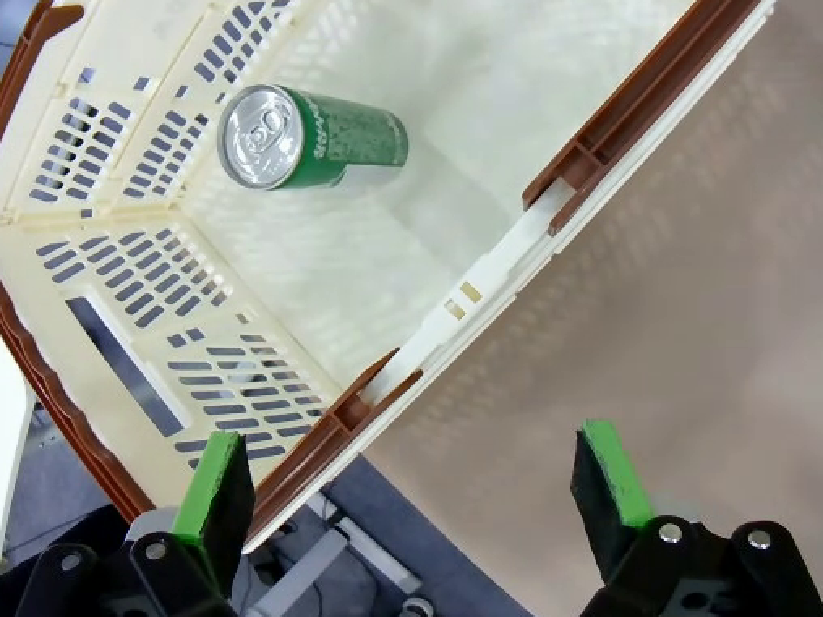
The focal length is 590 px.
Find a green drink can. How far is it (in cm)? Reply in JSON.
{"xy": [282, 138], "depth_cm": 26.5}
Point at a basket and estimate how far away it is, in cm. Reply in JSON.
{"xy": [172, 305], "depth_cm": 36.9}
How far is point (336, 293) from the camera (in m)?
0.415
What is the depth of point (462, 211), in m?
0.374
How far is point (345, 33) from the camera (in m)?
0.384
